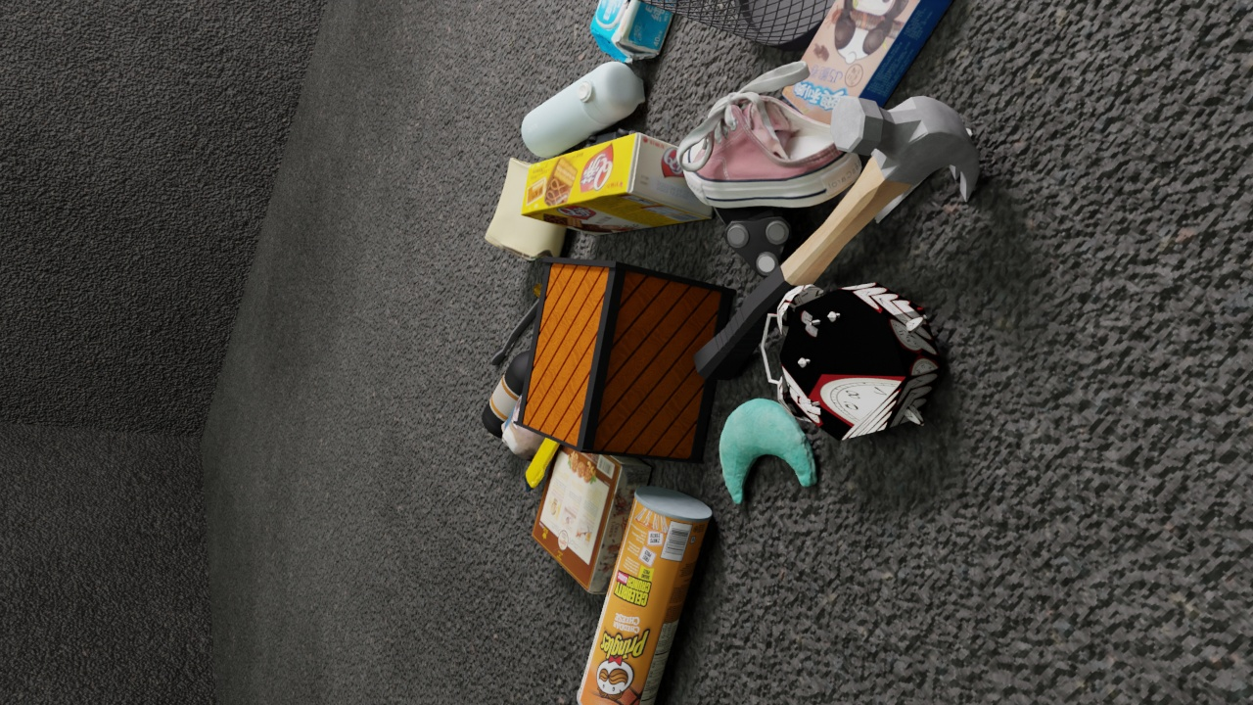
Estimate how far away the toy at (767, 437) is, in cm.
78.4
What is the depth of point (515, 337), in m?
1.220
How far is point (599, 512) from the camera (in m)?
0.973
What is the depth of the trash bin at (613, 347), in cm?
88.7
